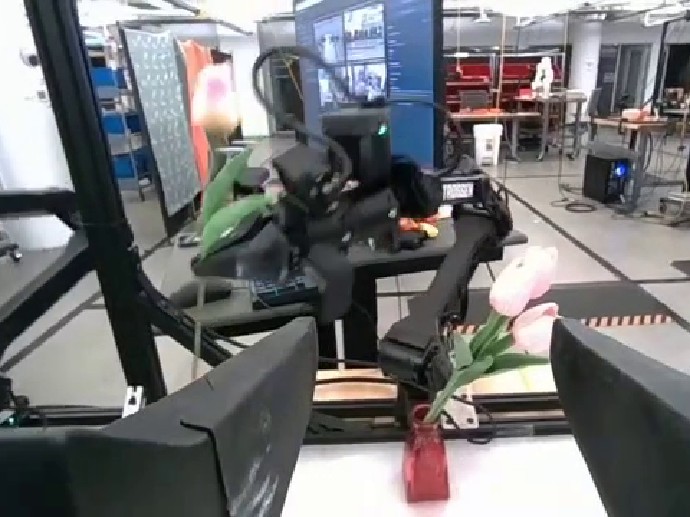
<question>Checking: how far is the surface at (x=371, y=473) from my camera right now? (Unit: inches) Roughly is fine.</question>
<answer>24 inches</answer>
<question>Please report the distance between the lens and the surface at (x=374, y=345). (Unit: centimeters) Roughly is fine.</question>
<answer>95 centimeters</answer>
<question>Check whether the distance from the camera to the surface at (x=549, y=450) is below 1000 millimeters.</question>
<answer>Yes</answer>
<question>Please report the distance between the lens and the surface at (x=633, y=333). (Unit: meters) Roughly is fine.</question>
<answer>2.36 meters</answer>
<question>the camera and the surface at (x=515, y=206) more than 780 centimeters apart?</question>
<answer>No</answer>
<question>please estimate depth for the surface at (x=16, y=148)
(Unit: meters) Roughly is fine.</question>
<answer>3.83 meters</answer>
